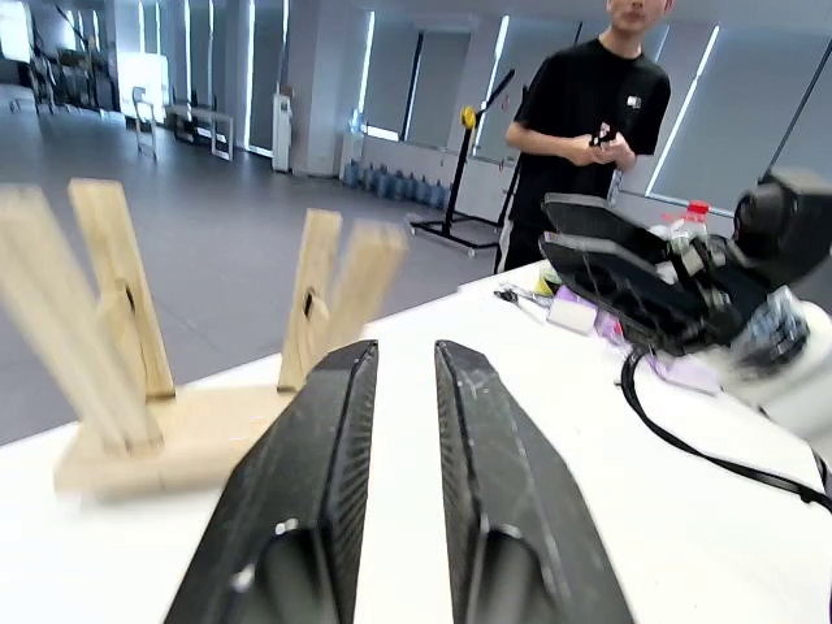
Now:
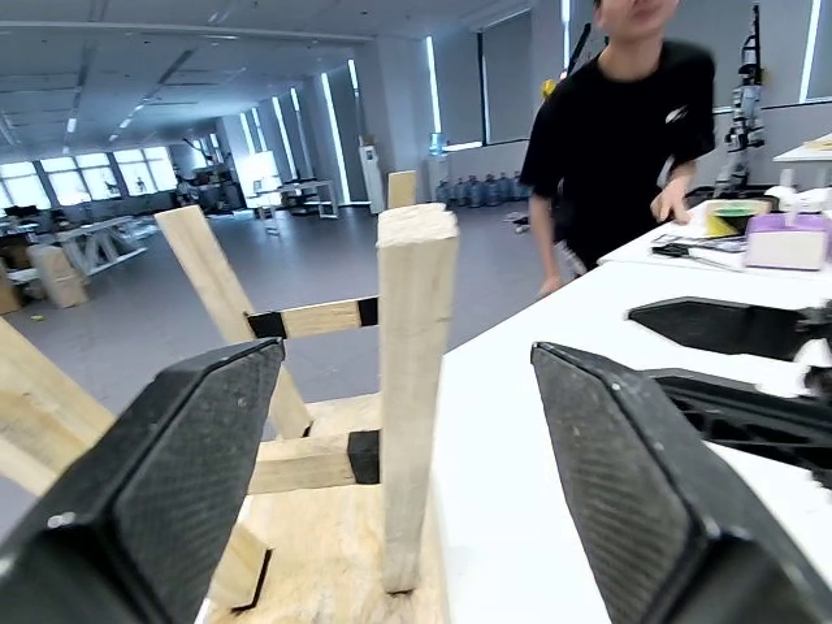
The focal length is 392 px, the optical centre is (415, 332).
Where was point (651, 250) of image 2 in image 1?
[494, 292]
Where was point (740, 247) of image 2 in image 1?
[549, 305]
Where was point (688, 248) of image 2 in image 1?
[518, 297]
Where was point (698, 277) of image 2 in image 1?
[516, 321]
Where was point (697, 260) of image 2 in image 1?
[520, 308]
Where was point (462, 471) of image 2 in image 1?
hidden
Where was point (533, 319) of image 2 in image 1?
[394, 326]
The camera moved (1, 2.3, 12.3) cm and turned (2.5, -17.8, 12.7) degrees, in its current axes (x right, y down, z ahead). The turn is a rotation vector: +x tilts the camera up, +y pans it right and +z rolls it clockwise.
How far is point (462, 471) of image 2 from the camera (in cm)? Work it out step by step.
Same point in image 1: hidden, so can't triangulate
Estimated depth ≈ 33.2 cm
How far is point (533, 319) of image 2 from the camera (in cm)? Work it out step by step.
Same point in image 1: (394, 326)
Lens distortion: small
Without the rotation = (394, 326) rotated by (-2.5, 17.8, -12.7) degrees = (518, 334)
Disparity in x = 518 − 533 = -15 px
Pixels from centre = 518 − 415 = 103 px
Depth = (focal length × move right − pixels from centre × move ahead) ÷ disparity = (392 × 1 − 103 × 12.3) ÷ (-15) = (392 − 1266.9) ÷ (-15) = -874.9 ÷ (-15) = 58.3 cm
